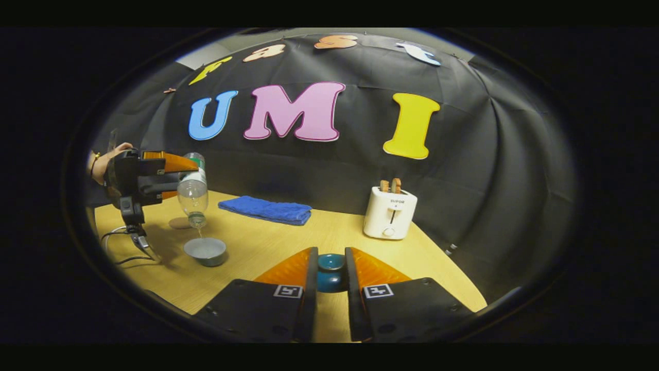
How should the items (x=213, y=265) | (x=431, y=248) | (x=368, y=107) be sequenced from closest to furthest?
(x=213, y=265)
(x=431, y=248)
(x=368, y=107)

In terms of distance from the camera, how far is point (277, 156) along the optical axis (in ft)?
1.80

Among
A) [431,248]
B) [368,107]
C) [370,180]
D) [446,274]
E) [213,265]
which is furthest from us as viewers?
[370,180]

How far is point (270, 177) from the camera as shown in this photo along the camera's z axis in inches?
23.16

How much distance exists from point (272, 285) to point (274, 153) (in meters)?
0.56

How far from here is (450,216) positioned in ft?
1.75

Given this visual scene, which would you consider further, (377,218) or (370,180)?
(370,180)

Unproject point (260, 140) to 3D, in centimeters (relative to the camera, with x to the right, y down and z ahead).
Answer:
(-26.8, -25.3, 52.0)

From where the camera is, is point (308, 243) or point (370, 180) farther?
point (370, 180)

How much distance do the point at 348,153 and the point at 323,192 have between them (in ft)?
0.63

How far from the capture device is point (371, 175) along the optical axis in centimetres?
54.3

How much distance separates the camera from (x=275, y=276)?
0.09 meters

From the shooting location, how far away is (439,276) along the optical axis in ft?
0.72

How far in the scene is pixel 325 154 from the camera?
0.53 metres

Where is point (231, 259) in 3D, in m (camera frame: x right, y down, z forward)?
(-0.195, 0.140, 0.236)

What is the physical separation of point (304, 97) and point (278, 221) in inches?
19.50

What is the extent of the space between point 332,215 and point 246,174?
1.360 feet

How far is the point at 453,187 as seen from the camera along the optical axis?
485mm

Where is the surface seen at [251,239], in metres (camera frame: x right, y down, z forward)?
(-0.192, 0.116, 0.333)

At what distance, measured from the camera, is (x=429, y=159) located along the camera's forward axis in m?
0.47

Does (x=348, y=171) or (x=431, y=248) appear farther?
(x=348, y=171)

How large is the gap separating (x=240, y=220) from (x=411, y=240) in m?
0.54

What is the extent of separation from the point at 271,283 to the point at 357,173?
0.51m
